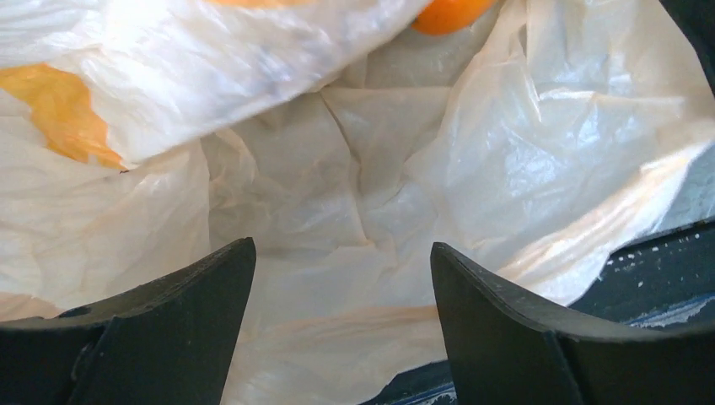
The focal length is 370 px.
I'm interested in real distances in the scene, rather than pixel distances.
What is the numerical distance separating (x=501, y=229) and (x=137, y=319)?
0.699 feet

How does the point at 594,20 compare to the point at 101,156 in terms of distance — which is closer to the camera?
the point at 101,156

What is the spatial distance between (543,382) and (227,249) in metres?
0.101

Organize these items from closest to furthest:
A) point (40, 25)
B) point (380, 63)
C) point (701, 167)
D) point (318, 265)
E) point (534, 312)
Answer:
point (534, 312) → point (40, 25) → point (380, 63) → point (318, 265) → point (701, 167)

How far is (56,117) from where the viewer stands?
0.162m

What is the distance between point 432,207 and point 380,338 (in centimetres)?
9.3

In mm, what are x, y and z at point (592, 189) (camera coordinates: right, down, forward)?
(158, -10, 242)

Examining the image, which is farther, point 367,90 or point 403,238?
point 403,238

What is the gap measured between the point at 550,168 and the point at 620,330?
18.6cm

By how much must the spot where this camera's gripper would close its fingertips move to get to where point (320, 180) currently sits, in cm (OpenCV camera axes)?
(-1.4, -3.1, 5.2)

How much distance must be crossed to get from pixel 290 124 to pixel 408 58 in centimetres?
7.4

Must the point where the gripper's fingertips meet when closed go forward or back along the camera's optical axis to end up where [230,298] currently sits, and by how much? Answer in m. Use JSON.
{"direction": "back", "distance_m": 0.027}

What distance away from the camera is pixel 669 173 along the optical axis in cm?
25.2

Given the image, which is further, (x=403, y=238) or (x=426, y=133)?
(x=403, y=238)

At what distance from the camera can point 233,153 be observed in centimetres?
18.9

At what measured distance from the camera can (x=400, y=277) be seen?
0.233 meters

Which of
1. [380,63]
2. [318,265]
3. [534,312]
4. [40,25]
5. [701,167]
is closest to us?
[534,312]

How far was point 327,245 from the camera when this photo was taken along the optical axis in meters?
0.219

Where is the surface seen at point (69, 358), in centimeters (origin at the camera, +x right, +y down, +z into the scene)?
(-4.3, 2.3, 5.4)

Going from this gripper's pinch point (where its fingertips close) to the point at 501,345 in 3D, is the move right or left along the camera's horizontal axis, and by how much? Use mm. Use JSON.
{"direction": "right", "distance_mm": 38}

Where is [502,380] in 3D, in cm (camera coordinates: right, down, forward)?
(3.1, 3.8, 7.7)

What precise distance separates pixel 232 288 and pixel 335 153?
0.095 m

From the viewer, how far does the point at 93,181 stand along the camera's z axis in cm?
17.6

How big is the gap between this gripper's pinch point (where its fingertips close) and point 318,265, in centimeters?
7.6

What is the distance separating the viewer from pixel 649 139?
24.0 cm

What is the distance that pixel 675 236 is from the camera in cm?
28.1

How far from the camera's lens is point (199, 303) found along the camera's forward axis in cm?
9.8
